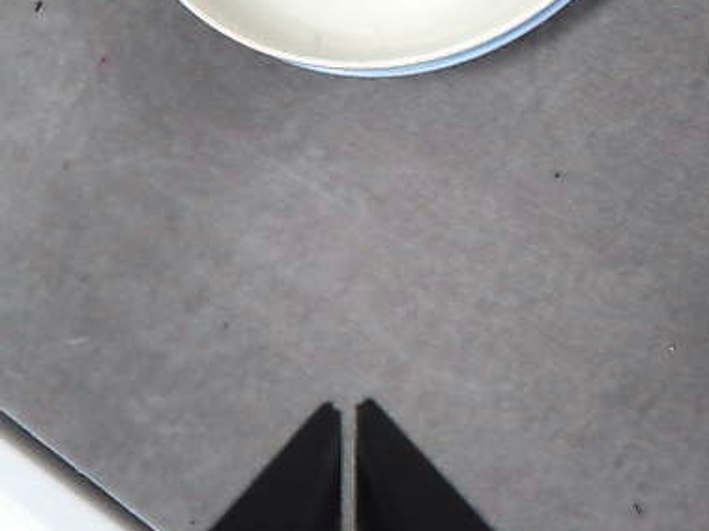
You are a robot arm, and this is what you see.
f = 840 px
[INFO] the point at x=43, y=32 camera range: 14 inches
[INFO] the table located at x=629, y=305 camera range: 12 inches
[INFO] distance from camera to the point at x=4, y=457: 14 inches
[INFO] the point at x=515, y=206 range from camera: 12 inches
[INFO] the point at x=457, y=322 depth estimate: 12 inches
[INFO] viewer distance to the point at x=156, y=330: 13 inches
